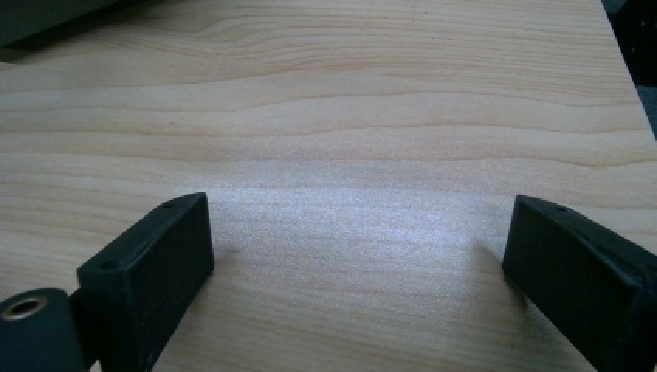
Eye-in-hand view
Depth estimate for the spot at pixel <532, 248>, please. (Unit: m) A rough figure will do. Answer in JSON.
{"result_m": 0.08}
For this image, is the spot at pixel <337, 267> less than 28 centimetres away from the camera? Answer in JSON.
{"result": true}
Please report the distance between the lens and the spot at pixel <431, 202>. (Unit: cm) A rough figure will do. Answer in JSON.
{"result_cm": 13}
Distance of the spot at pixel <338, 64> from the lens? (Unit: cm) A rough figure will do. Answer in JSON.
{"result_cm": 17}
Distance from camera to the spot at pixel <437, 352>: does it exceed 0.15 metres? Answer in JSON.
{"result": false}
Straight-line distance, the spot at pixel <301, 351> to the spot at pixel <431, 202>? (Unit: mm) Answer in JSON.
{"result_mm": 73}
